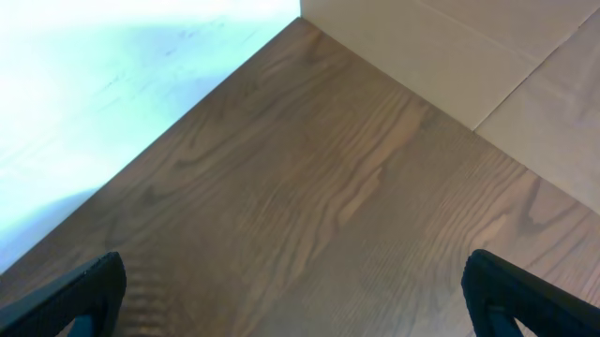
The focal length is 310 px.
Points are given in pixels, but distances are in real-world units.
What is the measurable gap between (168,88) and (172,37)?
0.089m

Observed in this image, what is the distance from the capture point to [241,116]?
0.561 meters

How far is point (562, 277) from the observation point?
1.417 ft

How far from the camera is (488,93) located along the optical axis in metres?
0.439

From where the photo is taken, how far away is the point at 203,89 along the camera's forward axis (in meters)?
0.568

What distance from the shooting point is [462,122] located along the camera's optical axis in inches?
20.48

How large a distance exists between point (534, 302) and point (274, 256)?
426mm

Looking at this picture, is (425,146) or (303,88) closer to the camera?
(425,146)

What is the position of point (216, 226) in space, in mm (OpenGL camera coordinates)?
(-132, -96, -495)

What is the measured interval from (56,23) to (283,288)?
1.421 ft

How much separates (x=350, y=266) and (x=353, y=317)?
71mm

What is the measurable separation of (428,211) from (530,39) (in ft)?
0.854

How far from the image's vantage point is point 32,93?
35.3 cm

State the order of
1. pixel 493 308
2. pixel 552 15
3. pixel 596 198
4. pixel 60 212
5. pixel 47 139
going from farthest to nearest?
pixel 60 212
pixel 596 198
pixel 47 139
pixel 552 15
pixel 493 308

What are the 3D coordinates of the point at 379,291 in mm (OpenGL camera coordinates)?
(120, -182, -444)

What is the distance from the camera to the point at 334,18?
56.0 centimetres

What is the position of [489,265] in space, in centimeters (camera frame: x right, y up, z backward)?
(5.4, -2.8, -8.4)

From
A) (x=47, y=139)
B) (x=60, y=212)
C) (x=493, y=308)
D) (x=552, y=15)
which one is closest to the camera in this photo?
(x=493, y=308)

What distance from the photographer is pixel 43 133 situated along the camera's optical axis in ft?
1.291

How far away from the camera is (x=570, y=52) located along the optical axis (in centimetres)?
32.9

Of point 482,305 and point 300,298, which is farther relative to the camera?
point 300,298

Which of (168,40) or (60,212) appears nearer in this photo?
(168,40)

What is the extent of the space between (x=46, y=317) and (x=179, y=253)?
451 millimetres
